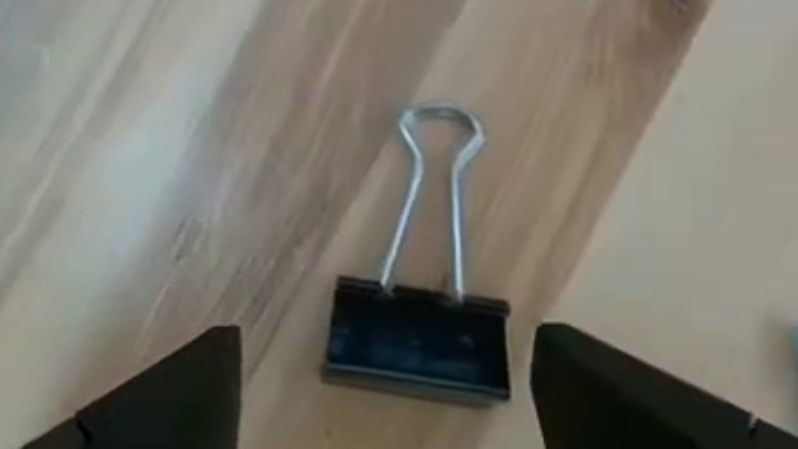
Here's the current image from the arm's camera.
Compute the distance along the gripper's forward axis from the finger tips to the black binder clip at pixel x=419, y=339.
A: 17 millimetres
B: 29 millimetres
B
Where is the black binder clip at pixel x=419, y=339 left-right relative to the gripper fingers, and how far?
Right 8 millimetres
